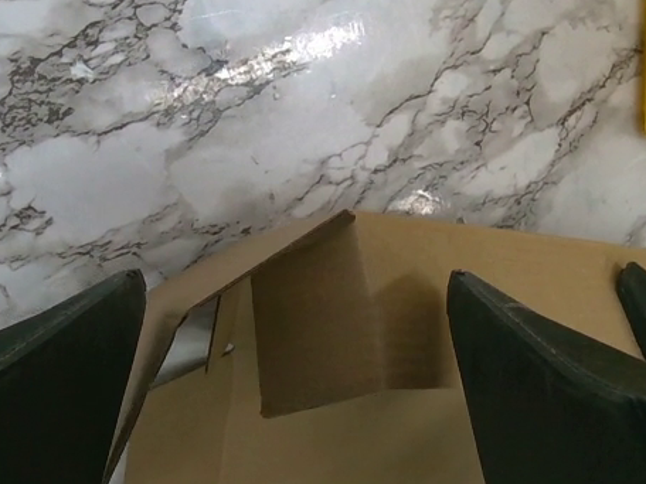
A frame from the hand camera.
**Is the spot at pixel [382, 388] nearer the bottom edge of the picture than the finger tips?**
yes

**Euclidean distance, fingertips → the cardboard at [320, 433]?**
14 cm

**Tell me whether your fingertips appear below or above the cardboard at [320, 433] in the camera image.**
above

